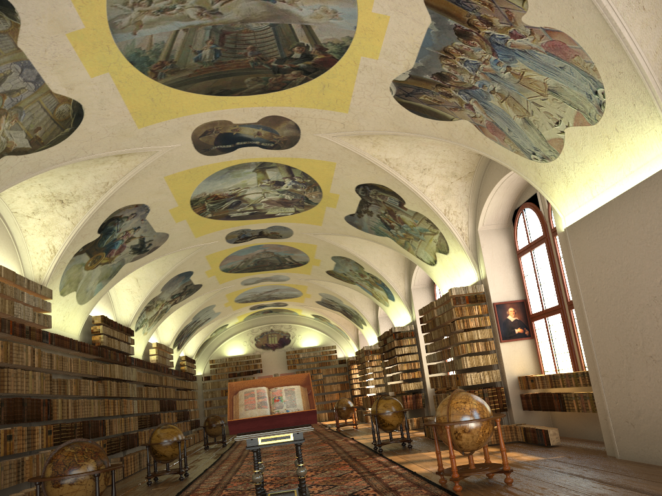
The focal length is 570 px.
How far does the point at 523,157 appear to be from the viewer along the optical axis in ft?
34.2

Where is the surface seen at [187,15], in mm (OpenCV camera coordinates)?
(-2191, -3725, 8731)

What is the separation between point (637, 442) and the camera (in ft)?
29.1

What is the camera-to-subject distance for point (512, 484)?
8402 millimetres

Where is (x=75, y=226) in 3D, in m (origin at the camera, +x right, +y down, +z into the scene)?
(-5.99, -0.78, 13.47)

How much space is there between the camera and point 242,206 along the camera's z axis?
17488 mm

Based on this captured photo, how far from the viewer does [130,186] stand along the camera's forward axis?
13462 millimetres

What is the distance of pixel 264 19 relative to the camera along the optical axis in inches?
358

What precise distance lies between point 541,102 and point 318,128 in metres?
5.13

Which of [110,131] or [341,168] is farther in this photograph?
[341,168]

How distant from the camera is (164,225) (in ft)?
54.7

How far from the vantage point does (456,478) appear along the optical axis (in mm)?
8313

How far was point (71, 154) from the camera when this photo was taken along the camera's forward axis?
1098cm

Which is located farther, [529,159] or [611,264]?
[529,159]

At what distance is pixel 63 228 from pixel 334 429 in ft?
58.7

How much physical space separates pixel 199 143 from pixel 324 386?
2743cm

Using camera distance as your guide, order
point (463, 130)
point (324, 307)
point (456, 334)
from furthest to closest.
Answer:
point (324, 307)
point (456, 334)
point (463, 130)

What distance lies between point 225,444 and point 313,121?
17873 mm

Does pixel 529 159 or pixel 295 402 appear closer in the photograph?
pixel 295 402

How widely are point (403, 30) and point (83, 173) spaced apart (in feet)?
24.9

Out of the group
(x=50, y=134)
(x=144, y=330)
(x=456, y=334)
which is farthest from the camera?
(x=144, y=330)

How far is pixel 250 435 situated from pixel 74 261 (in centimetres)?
872

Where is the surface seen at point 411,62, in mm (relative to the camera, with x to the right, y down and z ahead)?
(1371, -3351, 9764)
